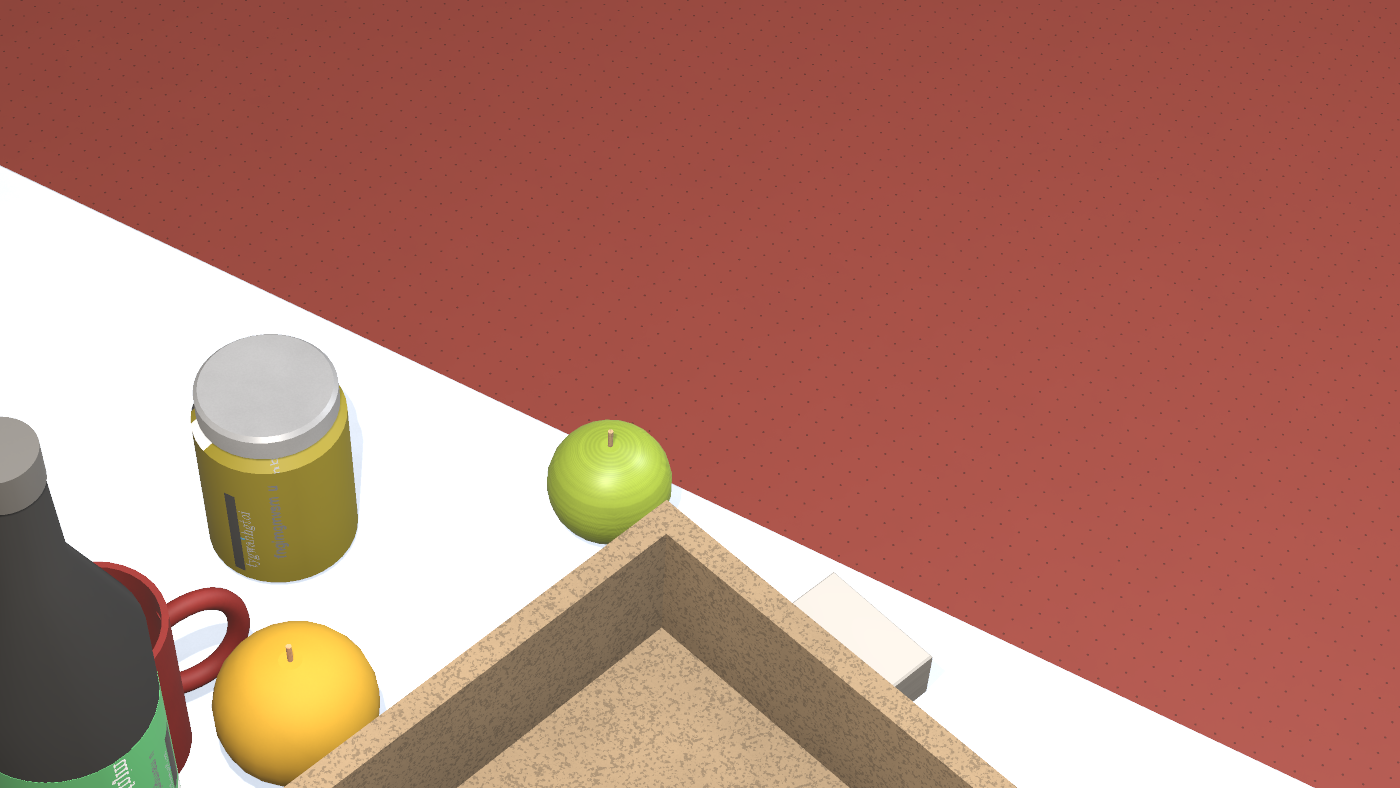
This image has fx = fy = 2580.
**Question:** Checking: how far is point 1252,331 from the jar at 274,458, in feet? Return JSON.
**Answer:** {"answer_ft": 4.0}

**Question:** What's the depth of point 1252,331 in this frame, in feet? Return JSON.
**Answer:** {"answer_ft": 7.1}

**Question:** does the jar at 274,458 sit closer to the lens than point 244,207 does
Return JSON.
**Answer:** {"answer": true}

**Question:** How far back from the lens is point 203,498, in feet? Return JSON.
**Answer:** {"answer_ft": 4.0}

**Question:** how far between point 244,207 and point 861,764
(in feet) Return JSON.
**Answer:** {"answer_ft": 4.0}

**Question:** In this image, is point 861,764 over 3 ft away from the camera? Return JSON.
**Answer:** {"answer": true}

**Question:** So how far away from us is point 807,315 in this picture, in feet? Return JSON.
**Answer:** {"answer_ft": 7.1}

